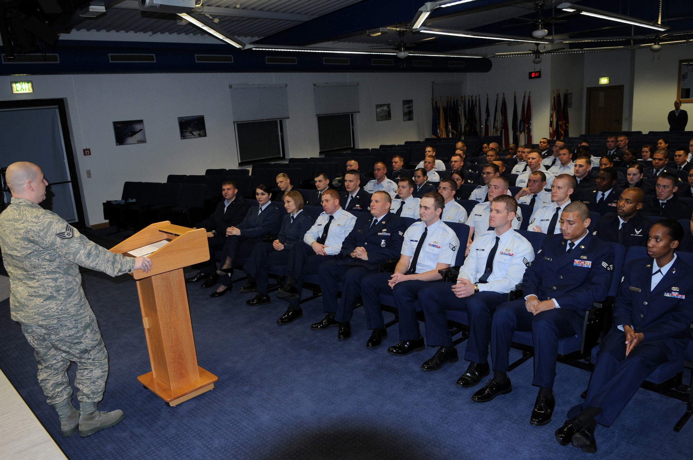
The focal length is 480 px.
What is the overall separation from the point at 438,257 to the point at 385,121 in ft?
40.3

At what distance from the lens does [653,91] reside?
15.9m

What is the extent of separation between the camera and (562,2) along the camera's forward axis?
32.5ft

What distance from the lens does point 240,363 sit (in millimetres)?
3932

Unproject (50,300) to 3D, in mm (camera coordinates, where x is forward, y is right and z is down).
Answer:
(2812, -1730, 412)

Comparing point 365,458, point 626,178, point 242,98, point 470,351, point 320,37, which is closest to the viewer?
point 365,458

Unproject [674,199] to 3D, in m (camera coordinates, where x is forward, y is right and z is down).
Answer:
(4.58, 3.13, -0.29)

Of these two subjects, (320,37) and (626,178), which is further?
(320,37)

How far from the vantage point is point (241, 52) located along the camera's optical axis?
10.7 metres

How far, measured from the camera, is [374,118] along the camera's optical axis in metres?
15.3

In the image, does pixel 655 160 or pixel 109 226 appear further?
pixel 109 226

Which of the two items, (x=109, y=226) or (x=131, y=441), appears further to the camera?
(x=109, y=226)

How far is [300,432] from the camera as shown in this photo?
3002 mm

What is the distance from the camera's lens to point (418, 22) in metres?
6.03

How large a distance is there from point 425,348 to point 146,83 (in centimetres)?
899

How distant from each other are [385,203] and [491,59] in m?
15.1

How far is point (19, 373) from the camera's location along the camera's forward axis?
13.2 ft

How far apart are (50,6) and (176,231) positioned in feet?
11.8

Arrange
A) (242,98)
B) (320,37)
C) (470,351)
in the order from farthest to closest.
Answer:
(242,98) → (320,37) → (470,351)

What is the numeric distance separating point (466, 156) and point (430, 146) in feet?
2.54

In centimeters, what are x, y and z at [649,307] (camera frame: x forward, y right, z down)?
(299, 188, 48)

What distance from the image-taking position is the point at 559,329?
3039mm

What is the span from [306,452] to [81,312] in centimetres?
160
